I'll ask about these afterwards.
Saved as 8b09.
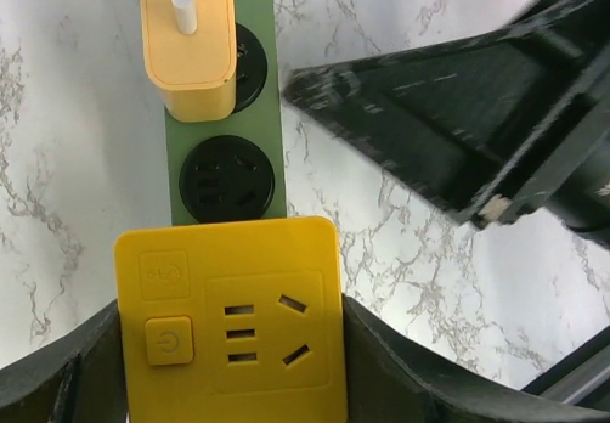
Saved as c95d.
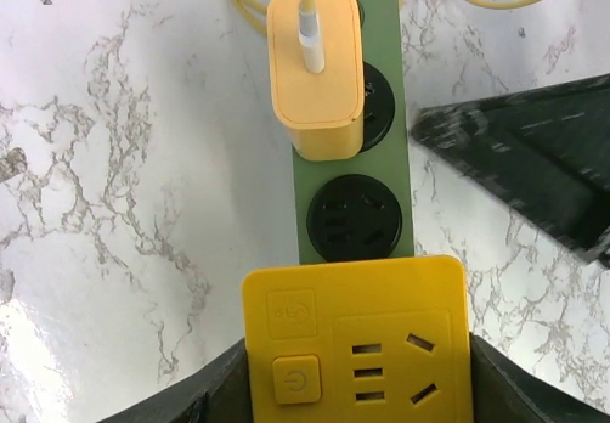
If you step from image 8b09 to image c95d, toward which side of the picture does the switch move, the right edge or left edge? Right edge
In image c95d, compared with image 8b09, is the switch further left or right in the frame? Right
